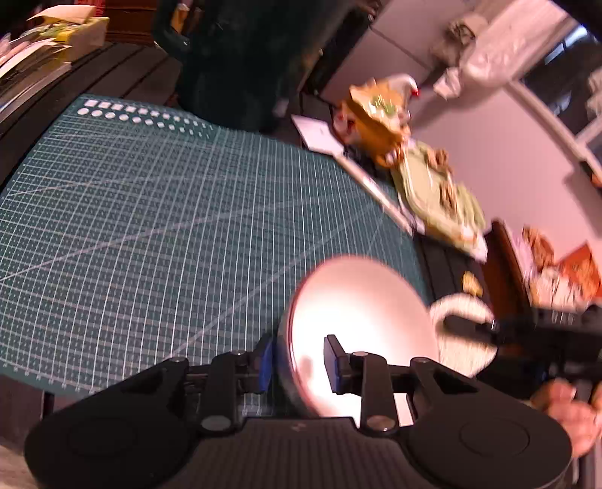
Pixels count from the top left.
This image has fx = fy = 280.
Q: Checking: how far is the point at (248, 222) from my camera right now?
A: 0.232 m.
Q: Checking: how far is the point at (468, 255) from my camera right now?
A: 0.409 m.
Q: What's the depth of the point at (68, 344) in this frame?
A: 0.126 m.
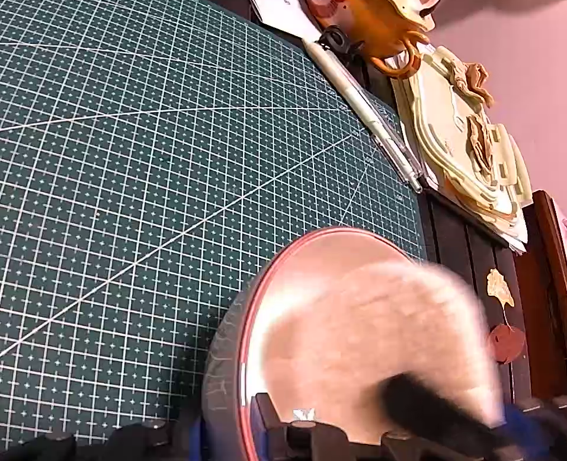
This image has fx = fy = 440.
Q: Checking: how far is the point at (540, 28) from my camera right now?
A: 1.309 m.
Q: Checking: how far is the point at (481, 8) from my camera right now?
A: 1.477 m.
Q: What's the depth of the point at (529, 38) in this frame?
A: 1.350 m.
